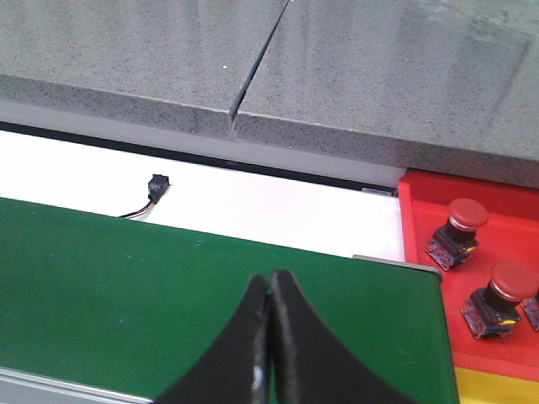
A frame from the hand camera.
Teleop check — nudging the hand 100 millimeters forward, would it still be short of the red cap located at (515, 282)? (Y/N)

Y

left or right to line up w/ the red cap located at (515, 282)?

right

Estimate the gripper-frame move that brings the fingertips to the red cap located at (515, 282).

205 millimeters to the right, 124 millimeters down, 207 millimeters forward

